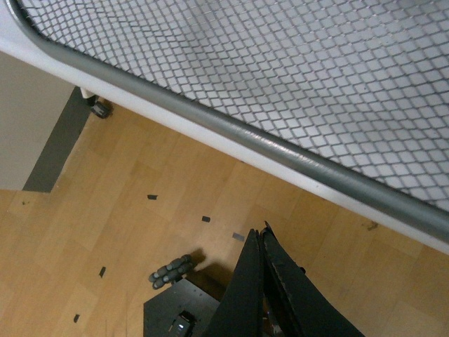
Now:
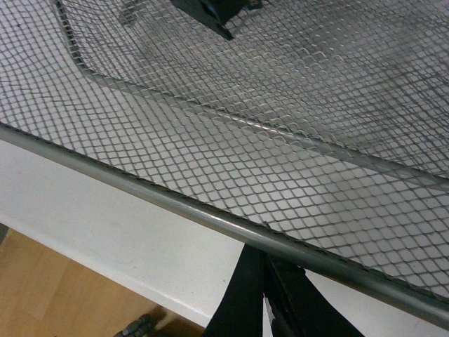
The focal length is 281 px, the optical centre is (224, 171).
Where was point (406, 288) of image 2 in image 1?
on the gripper
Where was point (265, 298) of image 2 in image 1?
on the gripper
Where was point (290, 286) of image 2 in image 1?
on the gripper
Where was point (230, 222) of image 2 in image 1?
moved
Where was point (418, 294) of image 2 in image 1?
on the gripper
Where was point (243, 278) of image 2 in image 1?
on the gripper
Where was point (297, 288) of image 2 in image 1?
on the gripper
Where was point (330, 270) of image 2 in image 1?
on the gripper
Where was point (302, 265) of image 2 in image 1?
on the gripper
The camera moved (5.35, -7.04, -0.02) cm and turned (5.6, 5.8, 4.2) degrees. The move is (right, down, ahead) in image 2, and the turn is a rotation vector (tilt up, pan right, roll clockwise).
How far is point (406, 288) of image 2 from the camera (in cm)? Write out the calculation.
Match in image 1: it moves with the camera, so can't triangulate
Depth ≈ 6.9 cm
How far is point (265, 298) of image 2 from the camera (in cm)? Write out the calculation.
Match in image 1: it moves with the camera, so can't triangulate
Depth ≈ 8.1 cm
